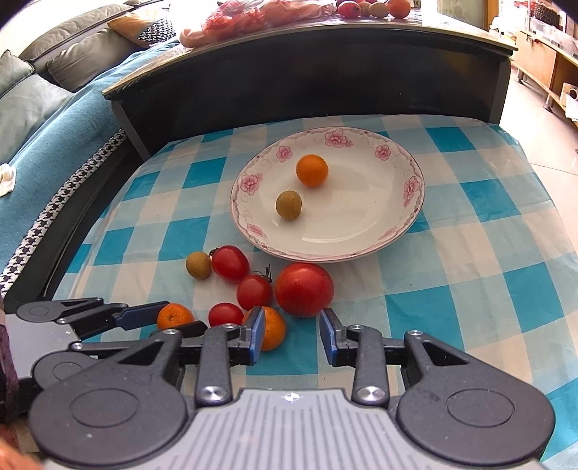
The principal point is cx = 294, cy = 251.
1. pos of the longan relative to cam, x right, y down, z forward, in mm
(-2, -42, 242)
